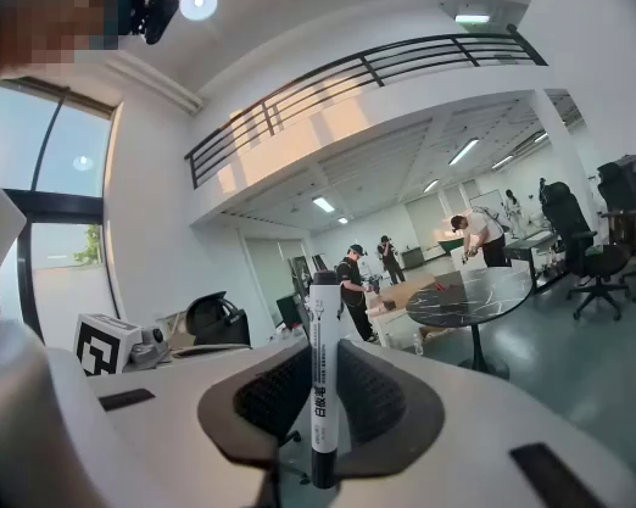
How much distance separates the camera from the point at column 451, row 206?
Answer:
The camera is 545.6 centimeters from the point at column 451, row 206.
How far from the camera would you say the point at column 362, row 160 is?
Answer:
Close to 298.8 centimeters.
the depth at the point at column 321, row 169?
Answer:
Looks like 275.2 centimeters.
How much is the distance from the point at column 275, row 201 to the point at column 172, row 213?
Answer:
roughly 190.8 centimeters
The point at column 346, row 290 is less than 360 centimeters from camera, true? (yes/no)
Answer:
Yes.
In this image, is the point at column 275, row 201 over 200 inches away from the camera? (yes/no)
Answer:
No.
